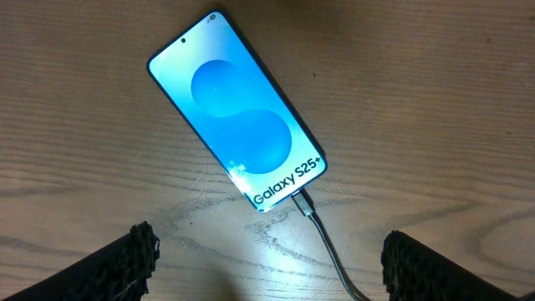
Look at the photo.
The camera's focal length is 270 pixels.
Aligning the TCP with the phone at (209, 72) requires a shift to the left.
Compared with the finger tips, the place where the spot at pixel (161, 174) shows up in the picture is higher.
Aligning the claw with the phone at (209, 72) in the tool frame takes 4.7 cm to the left and 3.4 cm up.
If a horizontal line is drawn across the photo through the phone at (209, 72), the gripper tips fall below it.
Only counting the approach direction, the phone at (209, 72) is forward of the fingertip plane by 14.6 cm.
